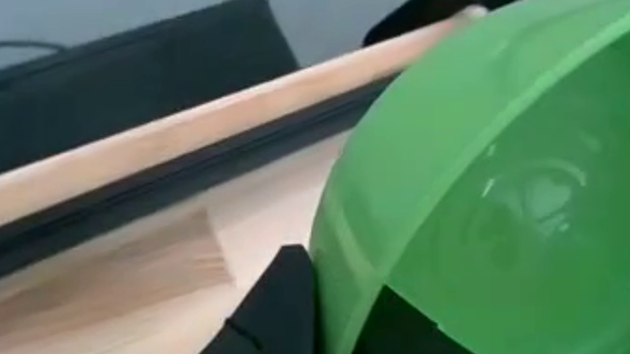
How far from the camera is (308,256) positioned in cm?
10.4

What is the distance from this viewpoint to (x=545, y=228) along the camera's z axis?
145 millimetres

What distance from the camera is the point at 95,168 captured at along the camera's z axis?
0.933 feet

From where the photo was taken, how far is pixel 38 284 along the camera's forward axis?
0.911 feet

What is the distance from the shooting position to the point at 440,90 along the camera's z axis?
9.6 centimetres

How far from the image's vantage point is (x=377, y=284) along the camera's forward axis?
0.074 metres

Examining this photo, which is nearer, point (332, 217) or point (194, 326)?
point (332, 217)

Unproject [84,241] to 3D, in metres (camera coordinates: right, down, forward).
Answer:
(-0.112, 0.031, 0.283)

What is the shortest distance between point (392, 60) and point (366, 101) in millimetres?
39

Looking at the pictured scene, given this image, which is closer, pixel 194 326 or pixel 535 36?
pixel 535 36

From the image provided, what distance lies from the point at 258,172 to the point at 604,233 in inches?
8.30

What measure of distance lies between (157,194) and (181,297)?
53 mm

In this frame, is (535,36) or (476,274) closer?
(535,36)

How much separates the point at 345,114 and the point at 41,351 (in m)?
0.207

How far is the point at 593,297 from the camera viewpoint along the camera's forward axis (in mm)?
153

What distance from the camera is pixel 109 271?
0.945 feet

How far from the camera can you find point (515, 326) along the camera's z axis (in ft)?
0.488

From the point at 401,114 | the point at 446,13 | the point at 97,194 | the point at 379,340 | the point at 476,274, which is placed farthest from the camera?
the point at 446,13

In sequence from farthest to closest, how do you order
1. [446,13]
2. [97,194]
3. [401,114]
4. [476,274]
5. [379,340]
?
1. [446,13]
2. [97,194]
3. [476,274]
4. [401,114]
5. [379,340]

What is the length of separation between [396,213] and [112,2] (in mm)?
1138

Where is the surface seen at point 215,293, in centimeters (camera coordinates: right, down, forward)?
(-5.1, 5.9, 30.5)

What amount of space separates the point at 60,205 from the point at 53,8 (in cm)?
89.7

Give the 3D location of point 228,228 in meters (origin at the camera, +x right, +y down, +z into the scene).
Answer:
(-0.046, 0.027, 0.317)
